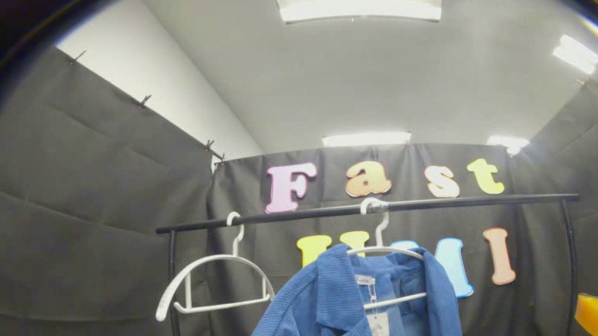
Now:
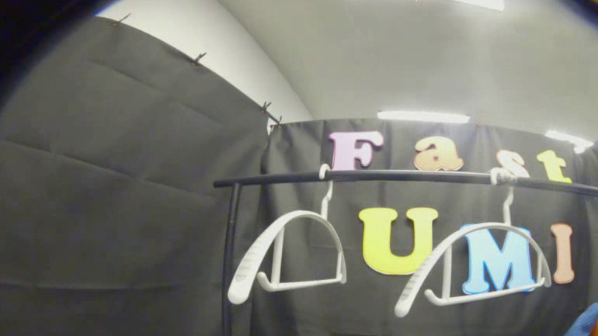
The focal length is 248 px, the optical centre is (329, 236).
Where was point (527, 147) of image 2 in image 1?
[457, 159]
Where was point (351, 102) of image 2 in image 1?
[295, 131]
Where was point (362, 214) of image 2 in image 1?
[299, 243]
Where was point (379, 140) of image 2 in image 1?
[312, 171]
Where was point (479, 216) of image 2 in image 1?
[408, 233]
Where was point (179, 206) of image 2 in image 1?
[135, 247]
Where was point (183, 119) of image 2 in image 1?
[133, 164]
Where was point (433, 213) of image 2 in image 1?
[365, 235]
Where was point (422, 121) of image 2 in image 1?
[355, 146]
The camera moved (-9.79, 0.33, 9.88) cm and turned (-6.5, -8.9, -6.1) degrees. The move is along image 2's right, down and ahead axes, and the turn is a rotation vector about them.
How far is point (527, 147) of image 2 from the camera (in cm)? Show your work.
Same point in image 1: (457, 159)
Lens distortion: too large to triangulate
Estimated depth ≈ 88.5 cm
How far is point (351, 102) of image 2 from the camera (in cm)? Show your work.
Same point in image 1: (295, 131)
Lens distortion: too large to triangulate
Estimated depth ≈ 291.3 cm
